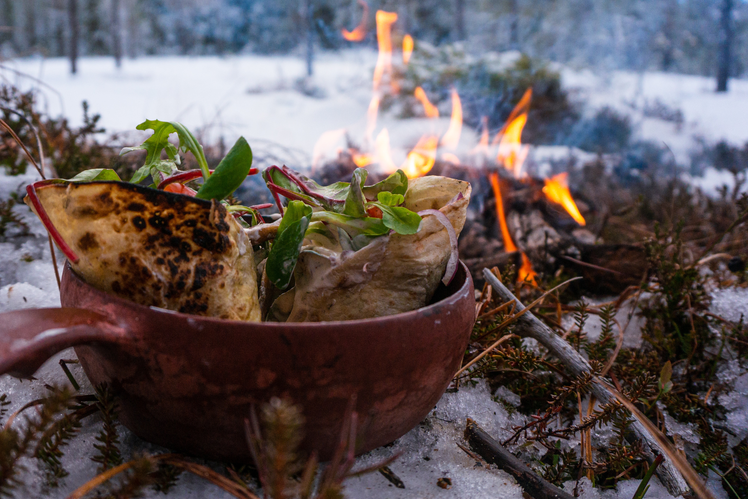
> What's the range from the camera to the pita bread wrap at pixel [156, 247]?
20.1 cm.
